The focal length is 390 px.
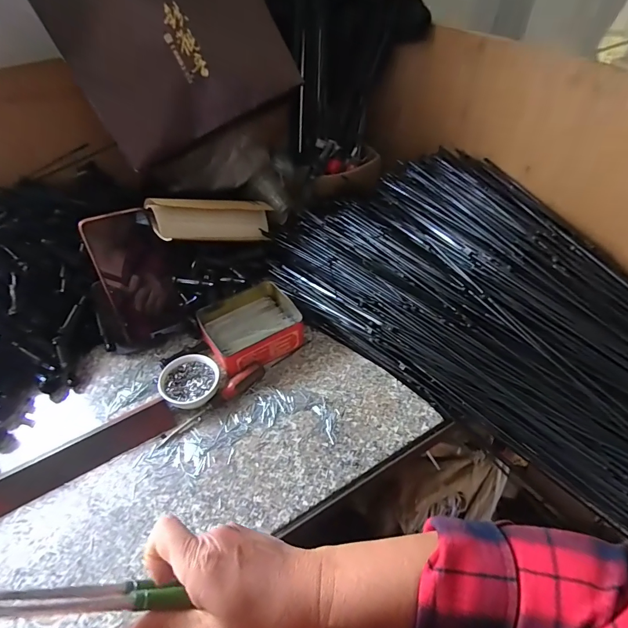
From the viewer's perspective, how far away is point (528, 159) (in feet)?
1.946

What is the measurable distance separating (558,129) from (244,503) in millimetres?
617

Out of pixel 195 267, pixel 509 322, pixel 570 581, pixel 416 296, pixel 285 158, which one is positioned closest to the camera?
pixel 570 581

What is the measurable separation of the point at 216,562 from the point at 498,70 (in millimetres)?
689

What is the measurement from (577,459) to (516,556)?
0.185 metres

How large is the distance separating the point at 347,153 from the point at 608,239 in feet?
1.516

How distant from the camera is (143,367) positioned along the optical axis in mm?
529

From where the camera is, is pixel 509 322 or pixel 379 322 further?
pixel 379 322

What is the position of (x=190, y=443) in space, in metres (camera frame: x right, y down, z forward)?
(-0.146, 0.155, 0.444)

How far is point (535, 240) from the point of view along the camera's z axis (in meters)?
0.508

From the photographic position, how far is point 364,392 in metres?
0.489

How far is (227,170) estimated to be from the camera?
704 millimetres

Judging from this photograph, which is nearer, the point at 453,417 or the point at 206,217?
the point at 453,417

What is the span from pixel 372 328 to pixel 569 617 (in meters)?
0.348

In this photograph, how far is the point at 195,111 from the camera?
56.6 centimetres

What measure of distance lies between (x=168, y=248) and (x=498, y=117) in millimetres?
527

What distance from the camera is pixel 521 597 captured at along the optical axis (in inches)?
8.64

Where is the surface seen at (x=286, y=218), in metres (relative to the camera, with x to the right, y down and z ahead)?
(-0.054, -0.181, 0.767)

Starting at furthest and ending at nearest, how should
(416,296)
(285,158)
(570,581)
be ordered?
(285,158) → (416,296) → (570,581)

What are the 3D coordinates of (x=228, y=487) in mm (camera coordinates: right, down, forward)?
(-93, 190, 405)

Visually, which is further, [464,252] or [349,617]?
[464,252]

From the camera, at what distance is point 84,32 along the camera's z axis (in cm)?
49.1

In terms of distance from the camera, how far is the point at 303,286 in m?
0.595
